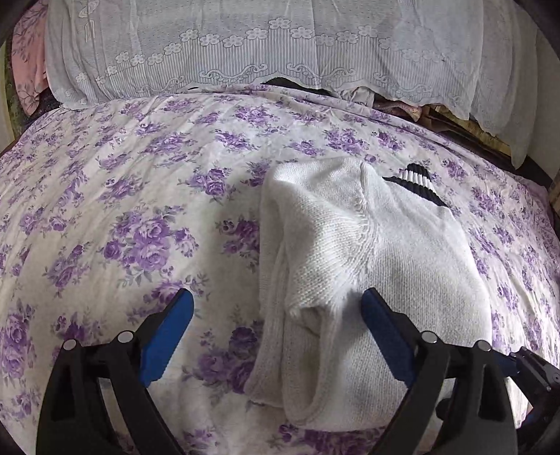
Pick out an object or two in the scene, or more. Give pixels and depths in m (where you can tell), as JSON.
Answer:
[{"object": "folded white knitted garment", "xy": [387, 255], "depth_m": 0.115}, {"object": "purple-flowered bedspread", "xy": [134, 197], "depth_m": 0.175}, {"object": "white lace cover", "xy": [279, 41]}, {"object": "black-and-white striped band", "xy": [420, 182]}]

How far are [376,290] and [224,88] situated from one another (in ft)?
1.748

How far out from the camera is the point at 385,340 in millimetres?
76

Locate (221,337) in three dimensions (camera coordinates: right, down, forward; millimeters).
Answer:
(-35, 67, 119)

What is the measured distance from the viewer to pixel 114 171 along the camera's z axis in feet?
0.673

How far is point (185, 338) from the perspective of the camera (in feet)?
0.371

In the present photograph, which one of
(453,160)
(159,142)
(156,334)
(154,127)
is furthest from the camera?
(453,160)

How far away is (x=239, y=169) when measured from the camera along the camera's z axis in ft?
0.783

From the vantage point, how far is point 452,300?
0.096 meters

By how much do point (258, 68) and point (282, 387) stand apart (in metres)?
0.608

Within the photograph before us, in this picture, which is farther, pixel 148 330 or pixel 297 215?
pixel 297 215

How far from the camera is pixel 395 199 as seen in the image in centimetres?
17.0

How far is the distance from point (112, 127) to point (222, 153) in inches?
11.35

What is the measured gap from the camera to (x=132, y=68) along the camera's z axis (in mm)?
405

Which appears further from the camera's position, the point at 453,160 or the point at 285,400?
the point at 453,160

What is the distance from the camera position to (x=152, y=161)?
22.1 cm

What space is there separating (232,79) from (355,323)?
0.594m

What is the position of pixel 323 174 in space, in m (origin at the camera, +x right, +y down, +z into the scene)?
(0.039, -0.048, 0.193)
